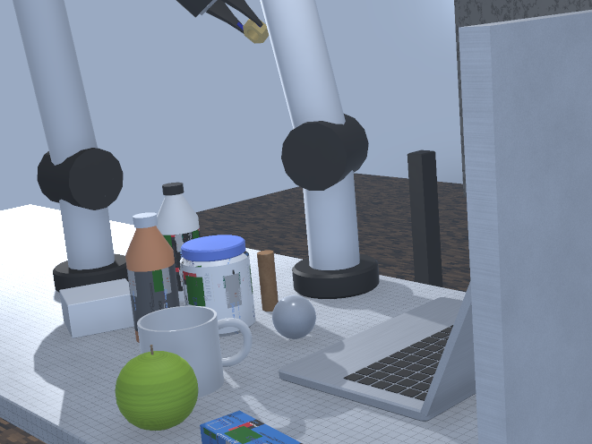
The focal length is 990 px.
Q: how far is it the cylinder near <267, 279> to the nut near <255, 31>
A: 0.54 m.
Q: How far off is the box near <97, 308> from whoever took this picture?
A: 1.30 m.
Q: In terms of depth, which comes first from the camera: the cylinder near <267, 279> or the nut near <255, 31>?
A: The cylinder.
